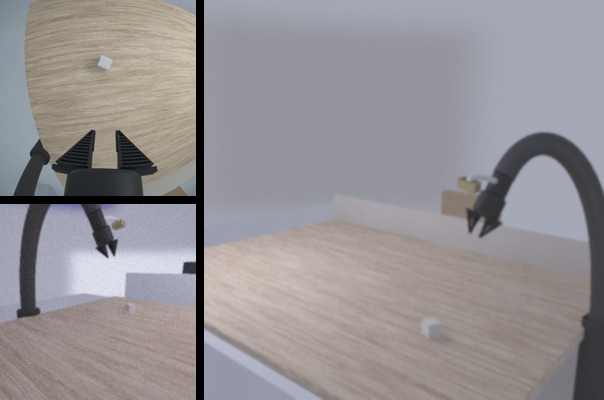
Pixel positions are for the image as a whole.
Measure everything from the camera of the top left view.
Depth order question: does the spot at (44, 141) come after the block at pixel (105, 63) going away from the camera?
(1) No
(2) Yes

2

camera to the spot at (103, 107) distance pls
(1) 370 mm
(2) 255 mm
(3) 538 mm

1

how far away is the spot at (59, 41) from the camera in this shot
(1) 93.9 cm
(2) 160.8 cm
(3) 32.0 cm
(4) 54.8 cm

3

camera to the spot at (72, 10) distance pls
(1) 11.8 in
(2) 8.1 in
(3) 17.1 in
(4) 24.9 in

1

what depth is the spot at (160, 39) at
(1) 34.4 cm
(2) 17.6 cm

1

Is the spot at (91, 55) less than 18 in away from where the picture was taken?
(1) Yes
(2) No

1

